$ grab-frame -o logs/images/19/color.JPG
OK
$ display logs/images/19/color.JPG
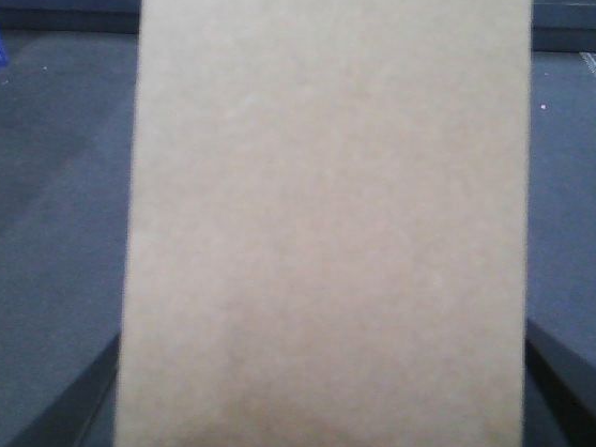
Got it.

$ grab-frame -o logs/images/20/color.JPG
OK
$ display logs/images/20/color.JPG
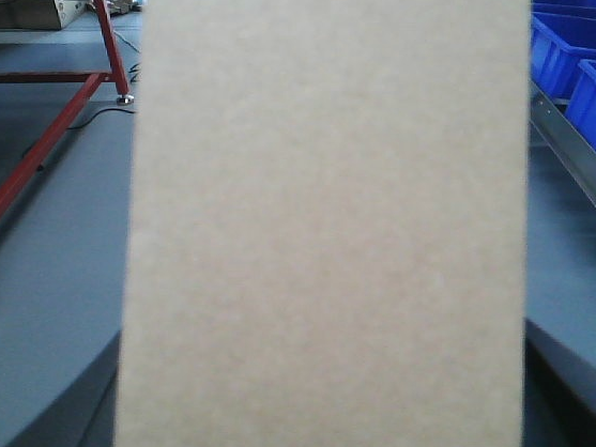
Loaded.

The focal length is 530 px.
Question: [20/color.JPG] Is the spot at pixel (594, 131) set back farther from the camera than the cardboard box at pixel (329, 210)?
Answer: Yes.

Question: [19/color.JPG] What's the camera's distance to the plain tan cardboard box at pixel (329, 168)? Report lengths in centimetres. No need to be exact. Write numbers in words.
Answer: Eight centimetres.

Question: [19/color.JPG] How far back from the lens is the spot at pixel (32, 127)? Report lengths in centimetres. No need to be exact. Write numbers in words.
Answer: Seventy-five centimetres.

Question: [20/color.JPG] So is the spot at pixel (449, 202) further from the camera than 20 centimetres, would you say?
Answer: No.

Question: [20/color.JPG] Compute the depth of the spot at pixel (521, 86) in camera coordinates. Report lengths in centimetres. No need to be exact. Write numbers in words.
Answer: Seven centimetres.

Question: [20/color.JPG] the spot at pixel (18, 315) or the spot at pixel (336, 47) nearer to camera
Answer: The spot at pixel (336, 47).

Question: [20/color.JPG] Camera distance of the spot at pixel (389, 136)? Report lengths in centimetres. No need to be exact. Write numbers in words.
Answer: Seven centimetres.

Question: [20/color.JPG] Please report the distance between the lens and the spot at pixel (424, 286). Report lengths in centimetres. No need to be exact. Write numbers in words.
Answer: Seven centimetres.

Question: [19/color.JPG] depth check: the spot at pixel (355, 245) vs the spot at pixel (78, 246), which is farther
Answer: The spot at pixel (78, 246).

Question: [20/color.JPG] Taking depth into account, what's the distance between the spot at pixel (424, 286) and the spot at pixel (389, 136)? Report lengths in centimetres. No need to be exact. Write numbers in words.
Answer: Two centimetres.

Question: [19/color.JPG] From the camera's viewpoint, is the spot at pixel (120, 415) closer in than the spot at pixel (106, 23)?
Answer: Yes.

